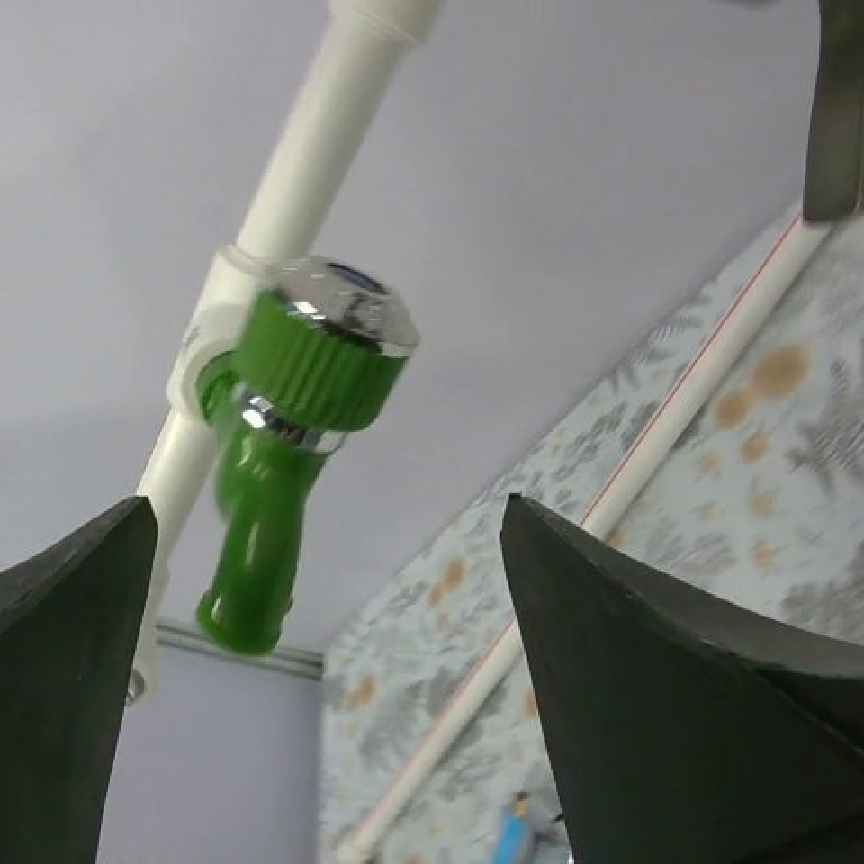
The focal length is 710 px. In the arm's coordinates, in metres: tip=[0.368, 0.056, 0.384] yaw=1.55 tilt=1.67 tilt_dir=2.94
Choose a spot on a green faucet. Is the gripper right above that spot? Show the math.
Green faucet: pixel (330, 337)
Going straight down, the gripper lands: right of the image
Error right in the image ≈ 0.031 m (measured parallel to the ground, though from here the point appears left of the landing spot)
Error up in the image ≈ 0.016 m
Image right, in the arm's axes = (cos(yaw), sin(yaw)) = (cos(1.55), sin(1.55)) = (0.021, 1.000)
Image up, in the arm's axes = (-sin(yaw), cos(yaw)) = (-1.000, 0.021)
Move = error right × image right + error up × image up = 0.031 × (0.021, 1.000) + 0.016 × (-1.000, 0.021) = (-0.015, 0.031) m
Goal = tip + move = (0.368, 0.056) + (-0.015, 0.031) = (0.353, 0.087) m
Length of the move = √((-0.015)² + 0.031²) = 0.034 m
Lined up (within 0.02 m)? 0.034 ≥ 0.02, so no
